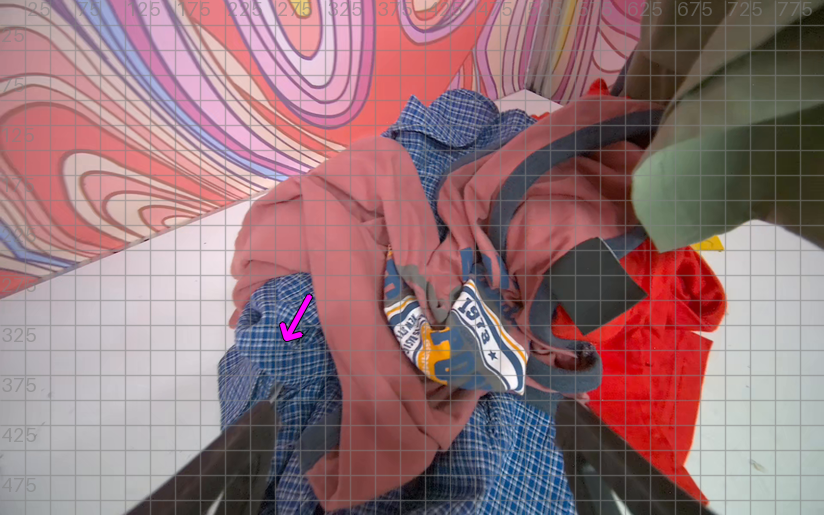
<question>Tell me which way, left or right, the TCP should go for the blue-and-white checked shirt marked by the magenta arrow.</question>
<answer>left</answer>
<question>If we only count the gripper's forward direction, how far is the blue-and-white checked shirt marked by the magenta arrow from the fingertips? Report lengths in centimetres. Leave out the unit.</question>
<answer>8.5</answer>
